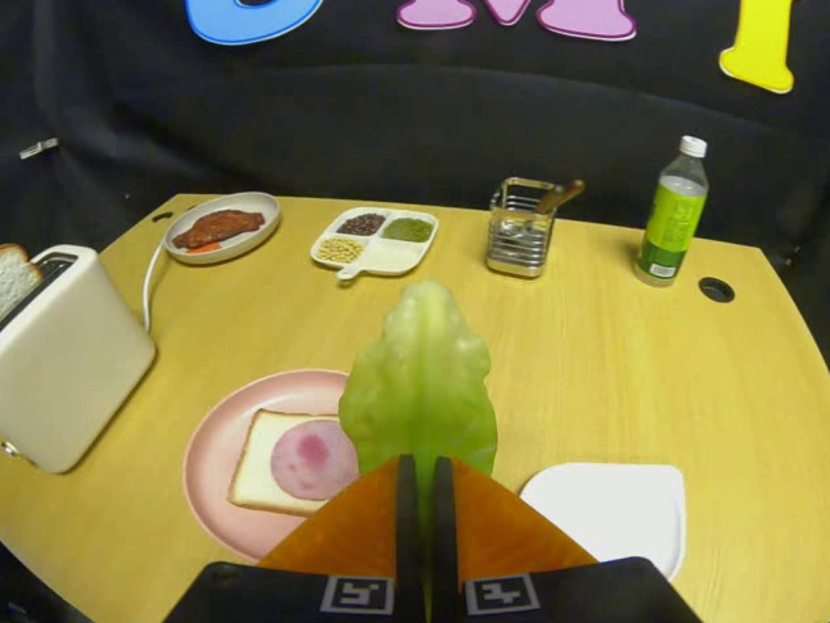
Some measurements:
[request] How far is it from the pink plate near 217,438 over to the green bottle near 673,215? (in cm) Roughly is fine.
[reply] Estimated: 55 cm.
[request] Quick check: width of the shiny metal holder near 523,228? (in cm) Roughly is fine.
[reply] roughly 8 cm
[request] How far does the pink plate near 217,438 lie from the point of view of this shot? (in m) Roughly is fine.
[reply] 0.33 m from the camera.
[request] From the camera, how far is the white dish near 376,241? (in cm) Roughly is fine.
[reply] I'd estimate 59 cm.
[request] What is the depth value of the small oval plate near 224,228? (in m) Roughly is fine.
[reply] Somewhere near 0.66 m.
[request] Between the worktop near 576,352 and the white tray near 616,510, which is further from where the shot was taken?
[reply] The worktop is the farther one.
